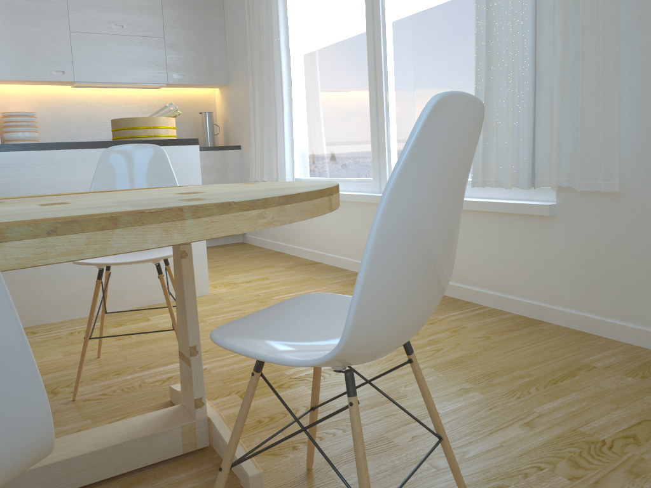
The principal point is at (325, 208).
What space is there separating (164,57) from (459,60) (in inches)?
124

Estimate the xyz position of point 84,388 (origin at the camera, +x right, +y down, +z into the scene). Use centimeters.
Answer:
(-89, 66, 207)

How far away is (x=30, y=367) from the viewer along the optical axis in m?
0.57

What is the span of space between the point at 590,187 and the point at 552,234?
35 cm

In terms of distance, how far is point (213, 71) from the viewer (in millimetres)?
5440

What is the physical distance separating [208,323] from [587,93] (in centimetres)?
202

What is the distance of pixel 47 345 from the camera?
2.61 meters

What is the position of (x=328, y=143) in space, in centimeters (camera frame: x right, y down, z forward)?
(2, -49, 423)

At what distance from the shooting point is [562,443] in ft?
5.00

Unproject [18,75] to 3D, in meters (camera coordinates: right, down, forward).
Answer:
(-2.51, -1.08, 4.59)

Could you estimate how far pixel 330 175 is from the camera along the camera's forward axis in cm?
424

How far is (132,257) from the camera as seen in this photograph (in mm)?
2226

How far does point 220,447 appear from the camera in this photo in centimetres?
151

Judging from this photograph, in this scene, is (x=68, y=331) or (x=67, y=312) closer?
(x=68, y=331)

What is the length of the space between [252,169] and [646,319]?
3.52 metres

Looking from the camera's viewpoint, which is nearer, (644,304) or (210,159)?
(644,304)

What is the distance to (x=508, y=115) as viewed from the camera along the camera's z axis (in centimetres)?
252

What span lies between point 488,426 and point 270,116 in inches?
133

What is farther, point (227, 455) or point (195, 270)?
point (195, 270)

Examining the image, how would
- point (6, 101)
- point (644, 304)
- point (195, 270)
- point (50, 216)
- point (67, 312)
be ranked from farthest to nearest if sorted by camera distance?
point (6, 101), point (195, 270), point (67, 312), point (644, 304), point (50, 216)

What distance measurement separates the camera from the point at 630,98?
7.07 ft

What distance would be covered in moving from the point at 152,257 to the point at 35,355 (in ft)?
2.69

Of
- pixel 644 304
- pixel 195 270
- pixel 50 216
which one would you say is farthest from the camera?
pixel 195 270
